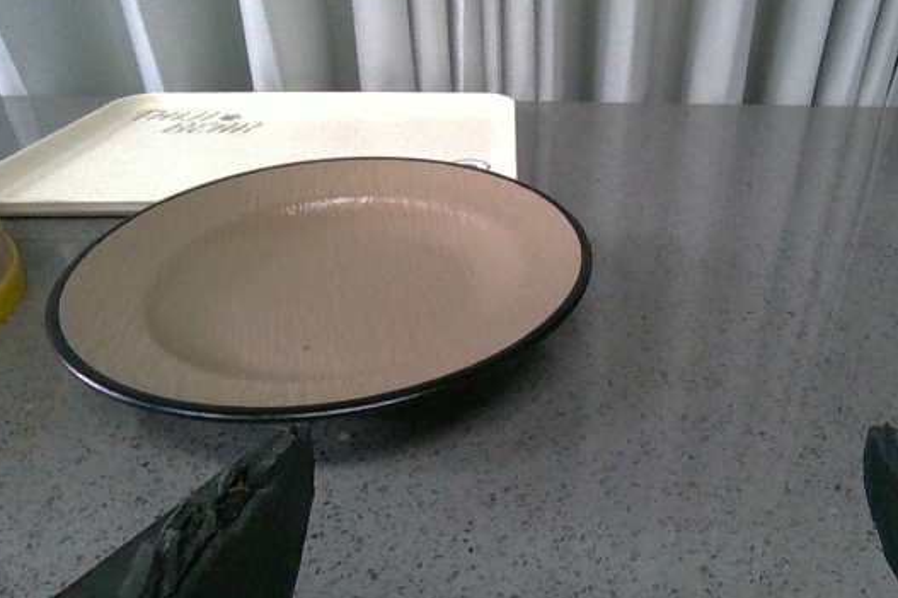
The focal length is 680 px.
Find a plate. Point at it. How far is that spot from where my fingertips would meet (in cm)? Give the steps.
Where the fingertips would meet: at (571, 445), depth ≈ 10.0 cm
Plate: at (300, 292), depth ≈ 32.2 cm
Forward = object depth - fingertip depth = 32.2 - 10.0 = 22.2 cm
Right of the fingertips ≈ -11.1 cm
Down from the fingertips ≈ -2.3 cm
Total distance = √(forward² + right² + down²) = √(22.2² + (-11.1)² + (-2.3)²) = 24.9 cm
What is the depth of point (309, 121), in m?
0.63
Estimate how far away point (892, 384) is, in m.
0.30
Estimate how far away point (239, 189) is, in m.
0.36
